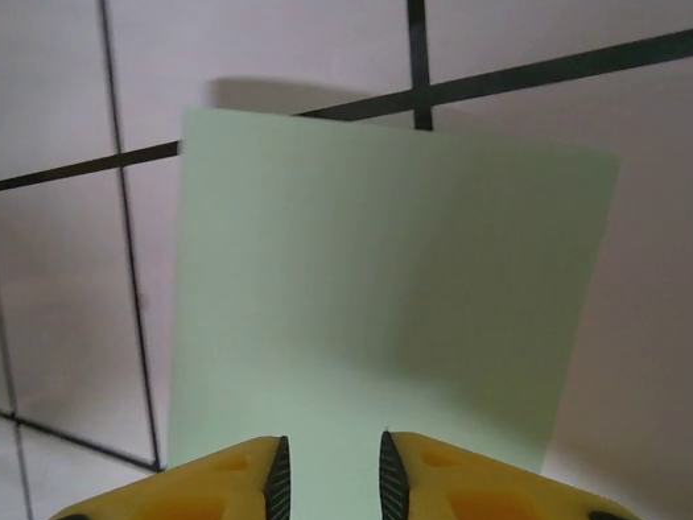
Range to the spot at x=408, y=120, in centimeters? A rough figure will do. 10 cm
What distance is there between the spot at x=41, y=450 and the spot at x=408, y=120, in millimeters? 206 mm
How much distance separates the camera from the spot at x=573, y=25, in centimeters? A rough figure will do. 9 cm
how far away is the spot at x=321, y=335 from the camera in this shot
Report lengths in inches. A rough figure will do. 5 in
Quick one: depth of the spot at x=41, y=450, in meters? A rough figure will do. 0.21 m
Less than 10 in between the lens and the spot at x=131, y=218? Yes
